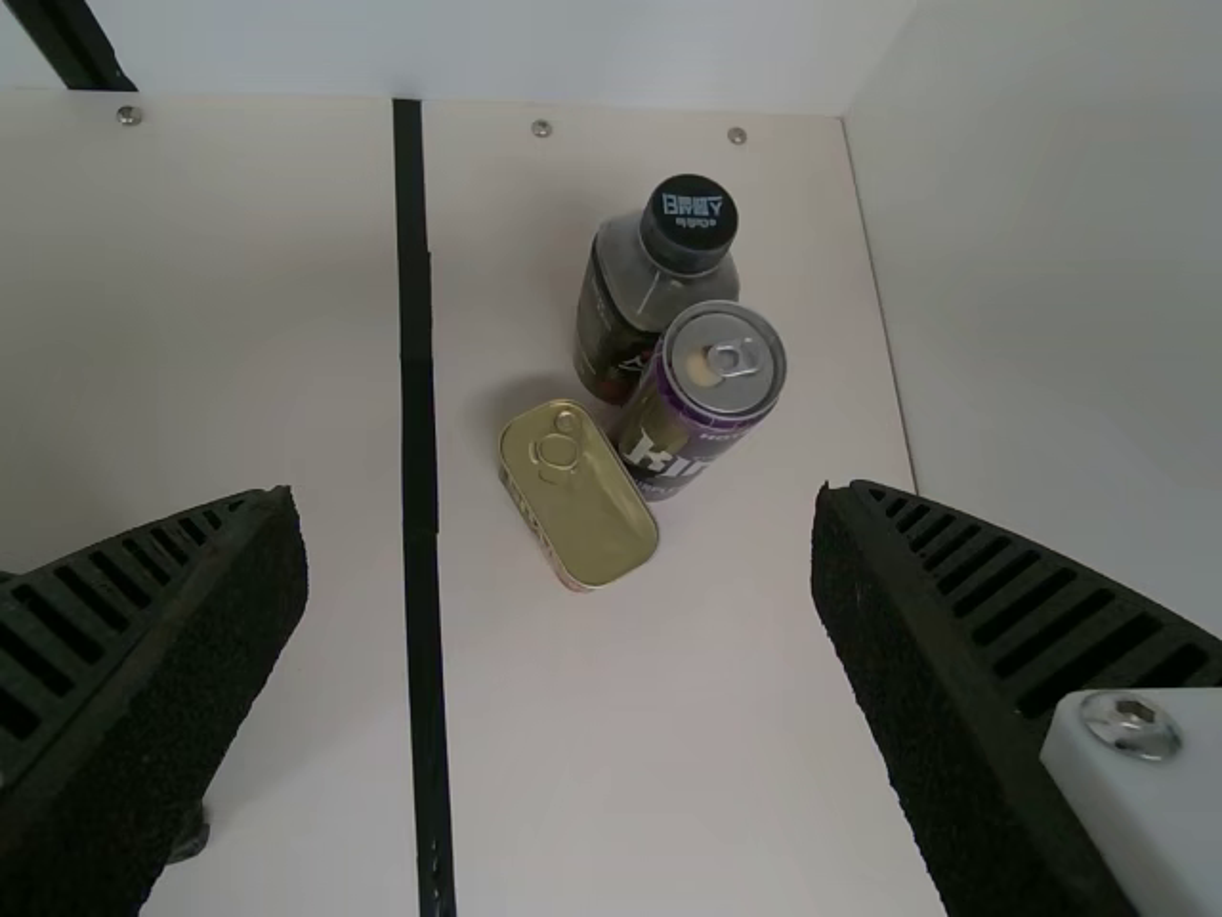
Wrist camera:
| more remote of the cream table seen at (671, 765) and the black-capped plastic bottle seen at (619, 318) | the cream table |
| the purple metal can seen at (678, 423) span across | 54 millimeters |
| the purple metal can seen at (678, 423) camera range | 326 millimeters |
